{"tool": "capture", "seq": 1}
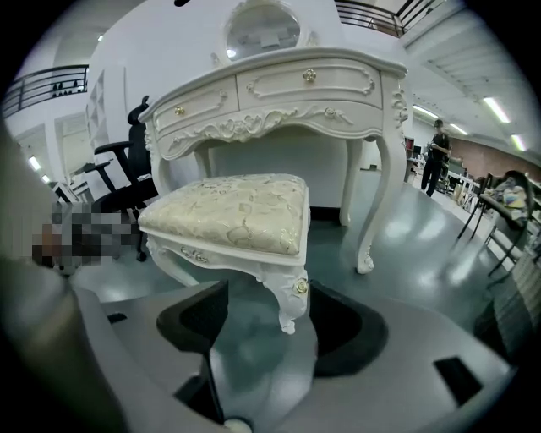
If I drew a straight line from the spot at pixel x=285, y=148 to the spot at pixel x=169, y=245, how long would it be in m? 0.722 meters
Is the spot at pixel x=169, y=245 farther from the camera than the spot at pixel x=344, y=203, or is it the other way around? the spot at pixel x=344, y=203
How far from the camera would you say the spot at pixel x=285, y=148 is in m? 0.684 meters
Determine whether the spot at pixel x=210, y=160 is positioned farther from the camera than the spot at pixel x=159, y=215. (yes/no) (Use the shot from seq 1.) yes
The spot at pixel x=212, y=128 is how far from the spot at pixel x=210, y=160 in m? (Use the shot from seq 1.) 0.555 meters
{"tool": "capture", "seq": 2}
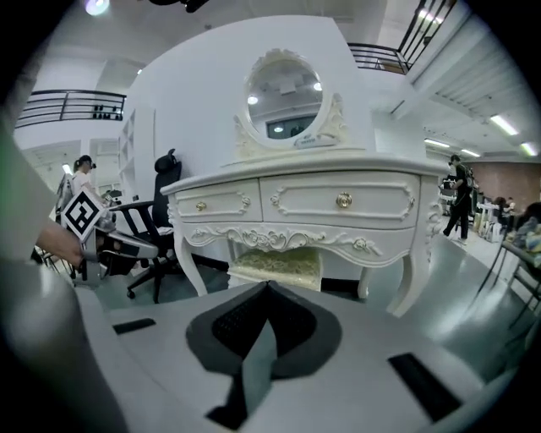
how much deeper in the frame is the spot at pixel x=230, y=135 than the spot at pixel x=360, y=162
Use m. 0.504 meters
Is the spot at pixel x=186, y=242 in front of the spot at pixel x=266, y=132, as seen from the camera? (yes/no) yes
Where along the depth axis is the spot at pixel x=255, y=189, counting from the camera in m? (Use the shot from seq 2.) 0.337 meters
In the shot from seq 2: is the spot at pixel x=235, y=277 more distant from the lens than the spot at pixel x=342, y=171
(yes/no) yes
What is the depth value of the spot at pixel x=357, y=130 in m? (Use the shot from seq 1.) 0.246 meters
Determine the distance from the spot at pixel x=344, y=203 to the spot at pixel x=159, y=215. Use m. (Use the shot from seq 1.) 0.841 meters
